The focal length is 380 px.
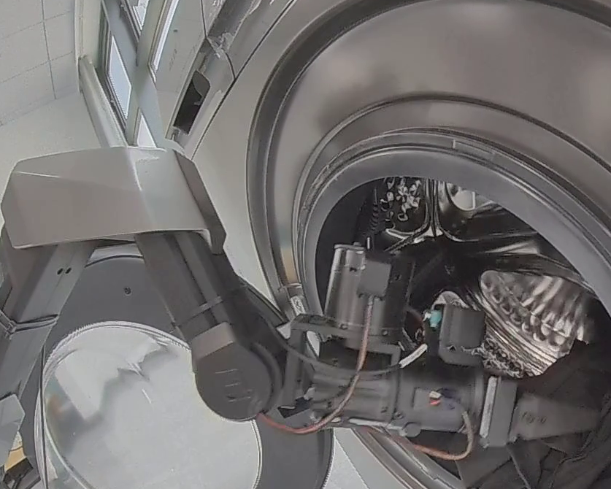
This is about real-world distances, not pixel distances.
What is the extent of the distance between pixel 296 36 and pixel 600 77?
6.62 inches

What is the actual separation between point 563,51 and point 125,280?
412mm

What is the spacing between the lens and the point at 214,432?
413 mm

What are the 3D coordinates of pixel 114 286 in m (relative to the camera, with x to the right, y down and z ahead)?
(-0.203, 0.035, 0.405)

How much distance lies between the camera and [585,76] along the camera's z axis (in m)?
0.107

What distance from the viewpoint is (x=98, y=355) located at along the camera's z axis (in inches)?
16.47

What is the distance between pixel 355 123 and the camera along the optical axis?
224 mm

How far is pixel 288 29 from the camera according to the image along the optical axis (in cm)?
22.4

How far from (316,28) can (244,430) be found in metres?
0.389

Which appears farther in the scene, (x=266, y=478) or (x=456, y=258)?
(x=456, y=258)

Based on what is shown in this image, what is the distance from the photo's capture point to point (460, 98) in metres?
0.159

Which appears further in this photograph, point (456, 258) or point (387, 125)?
point (456, 258)

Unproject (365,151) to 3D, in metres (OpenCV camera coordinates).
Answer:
(0.032, -0.054, 0.223)

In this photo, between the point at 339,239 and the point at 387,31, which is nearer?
the point at 387,31

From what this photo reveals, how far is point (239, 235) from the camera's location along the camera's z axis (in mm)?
438

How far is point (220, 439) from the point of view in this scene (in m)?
0.414

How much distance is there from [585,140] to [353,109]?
0.129m

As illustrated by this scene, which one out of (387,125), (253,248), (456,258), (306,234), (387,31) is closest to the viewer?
(387,31)

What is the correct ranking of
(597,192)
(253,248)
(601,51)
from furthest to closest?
(253,248) > (597,192) > (601,51)

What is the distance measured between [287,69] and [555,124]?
0.169 metres

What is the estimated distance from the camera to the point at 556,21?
0.353 feet

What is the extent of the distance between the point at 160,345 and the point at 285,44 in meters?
0.312

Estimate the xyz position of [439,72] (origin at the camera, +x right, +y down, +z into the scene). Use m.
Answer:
(0.054, -0.079, 0.162)
